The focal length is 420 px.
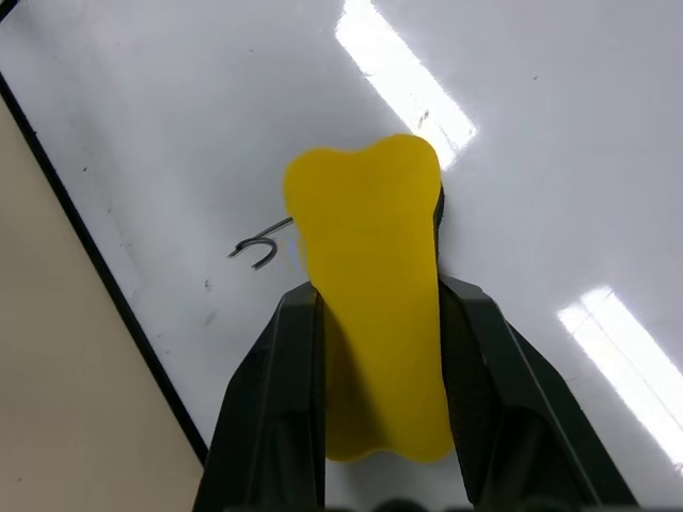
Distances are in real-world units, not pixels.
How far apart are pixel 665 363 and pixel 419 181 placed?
71 mm

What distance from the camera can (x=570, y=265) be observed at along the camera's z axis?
0.338ft

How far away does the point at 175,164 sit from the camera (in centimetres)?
13.4

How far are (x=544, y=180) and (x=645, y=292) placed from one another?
3.5cm

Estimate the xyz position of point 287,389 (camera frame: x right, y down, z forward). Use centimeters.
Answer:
(-0.7, 2.0, 6.4)

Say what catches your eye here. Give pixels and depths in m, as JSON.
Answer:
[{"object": "yellow eraser", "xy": [368, 287], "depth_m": 0.086}]

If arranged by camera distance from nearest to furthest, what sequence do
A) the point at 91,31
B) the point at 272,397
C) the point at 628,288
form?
the point at 272,397, the point at 628,288, the point at 91,31

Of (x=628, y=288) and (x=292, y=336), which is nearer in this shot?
(x=292, y=336)

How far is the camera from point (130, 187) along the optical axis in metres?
0.14

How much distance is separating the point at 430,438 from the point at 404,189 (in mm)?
52

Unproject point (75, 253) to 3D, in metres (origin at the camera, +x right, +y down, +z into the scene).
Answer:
(-0.083, -0.001, 0.133)

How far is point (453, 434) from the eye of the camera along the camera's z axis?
79mm

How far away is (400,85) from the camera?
0.387ft

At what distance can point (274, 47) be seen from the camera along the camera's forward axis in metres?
0.13

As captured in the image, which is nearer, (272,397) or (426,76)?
(272,397)

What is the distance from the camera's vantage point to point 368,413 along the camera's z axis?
88mm

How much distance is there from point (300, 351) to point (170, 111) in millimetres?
104

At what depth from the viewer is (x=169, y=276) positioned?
5.16 inches
